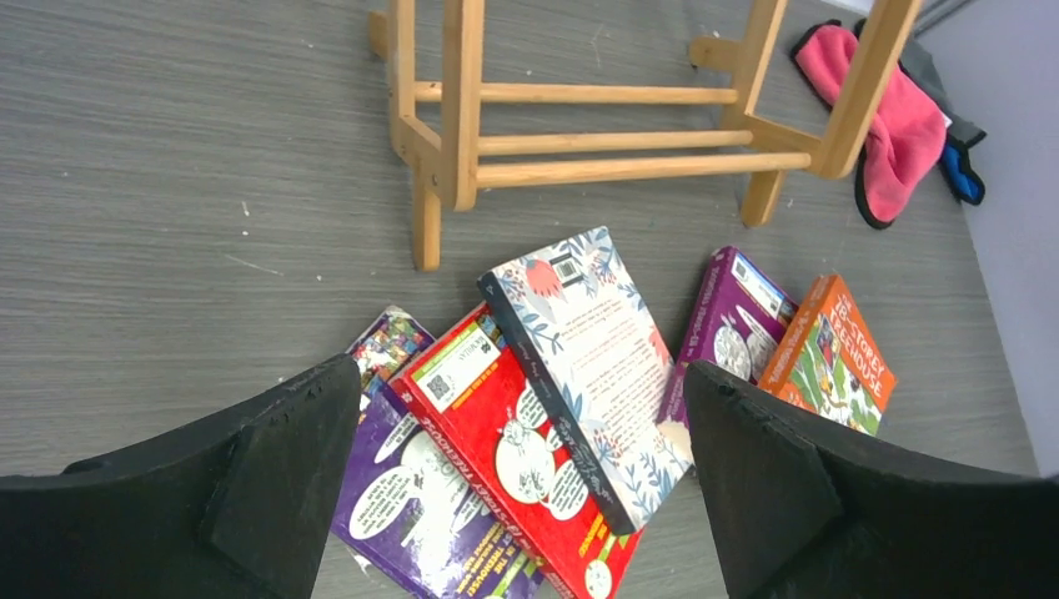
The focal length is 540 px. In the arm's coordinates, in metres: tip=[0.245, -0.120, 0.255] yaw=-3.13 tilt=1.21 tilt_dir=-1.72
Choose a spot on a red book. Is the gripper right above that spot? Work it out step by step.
Red book: at (465, 389)
Where the gripper would land: (389, 427)
Error right in the picture ≈ 0.039 m
Error up in the picture ≈ 0.022 m
Picture right, in the arm's axes = (cos(yaw), sin(yaw)) = (cos(-3.13), sin(-3.13)) = (-1.000, -0.012)
Picture up, in the arm's axes = (-sin(yaw), cos(yaw)) = (0.012, -1.000)
Move = error right × picture right + error up × picture up = 0.039 × (-1.000, -0.012) + 0.022 × (0.012, -1.000) = (-0.039, -0.022) m
Goal = tip + move = (0.245, -0.120) + (-0.039, -0.022) = (0.206, -0.142) m
Length of the move = √((-0.039)² + (-0.022)²) = 0.045 m
Lined up (within 0.02 m)? 0.045 ≥ 0.02, so no
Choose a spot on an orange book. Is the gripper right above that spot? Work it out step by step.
Orange book: at (828, 374)
Where the gripper would land: (389, 427)
Error right in the picture ≈ 0.360 m
Error up in the picture ≈ 0.052 m
Picture right, in the arm's axes = (cos(yaw), sin(yaw)) = (cos(-3.13), sin(-3.13)) = (-1.000, -0.012)
Picture up, in the arm's axes = (-sin(yaw), cos(yaw)) = (0.012, -1.000)
Move = error right × picture right + error up × picture up = 0.360 × (-1.000, -0.012) + 0.052 × (0.012, -1.000) = (-0.359, -0.056) m
Goal = tip + move = (0.245, -0.120) + (-0.359, -0.056) = (-0.114, -0.176) m
Length of the move = √((-0.359)² + (-0.056)²) = 0.363 m
Lined up (within 0.02 m)? 0.363 ≥ 0.02, so no
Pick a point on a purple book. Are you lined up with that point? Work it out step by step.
Purple book: at (744, 308)
Where the gripper would land: (389, 427)
Error right in the picture ≈ 0.296 m
Error up in the picture ≈ 0.111 m
Picture right, in the arm's axes = (cos(yaw), sin(yaw)) = (cos(-3.13), sin(-3.13)) = (-1.000, -0.012)
Picture up, in the arm's axes = (-sin(yaw), cos(yaw)) = (0.012, -1.000)
Move = error right × picture right + error up × picture up = 0.296 × (-1.000, -0.012) + 0.111 × (0.012, -1.000) = (-0.295, -0.115) m
Goal = tip + move = (0.245, -0.120) + (-0.295, -0.115) = (-0.050, -0.235) m
Length of the move = √((-0.295)² + (-0.115)²) = 0.317 m
Lined up (within 0.02 m)? 0.317 ≥ 0.02, so no
